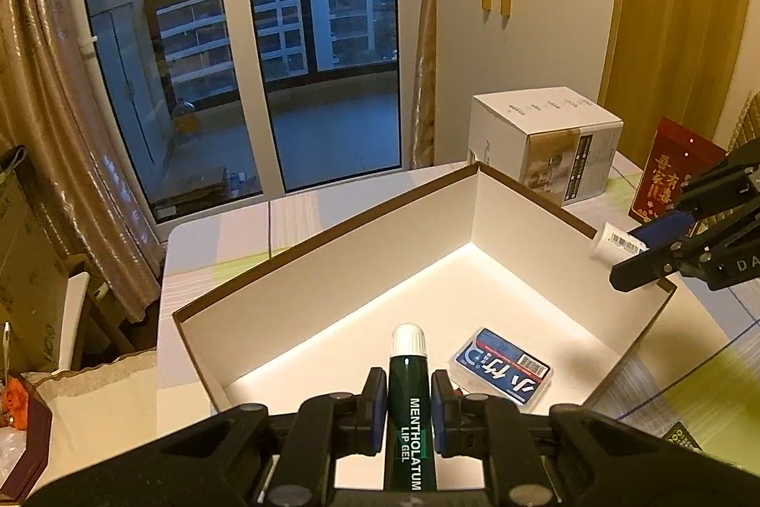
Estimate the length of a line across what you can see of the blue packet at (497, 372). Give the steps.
Actual span ≈ 8.5 cm
Edges: (459, 349), (540, 398)
Span in the image = √((540 - 459)² + (398 - 349)²) = 95 px
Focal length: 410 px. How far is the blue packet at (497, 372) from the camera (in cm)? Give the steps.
Distance from the camera = focal length × actual span / span in the image = 410 × 8.5 / 95 = 36.7 cm
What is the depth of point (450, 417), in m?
0.10
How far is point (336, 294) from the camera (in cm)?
40.0
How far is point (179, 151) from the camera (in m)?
1.64
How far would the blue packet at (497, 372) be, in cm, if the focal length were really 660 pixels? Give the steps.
Distance from the camera = focal length × actual span / span in the image = 660 × 8.5 / 95 = 59.1 cm
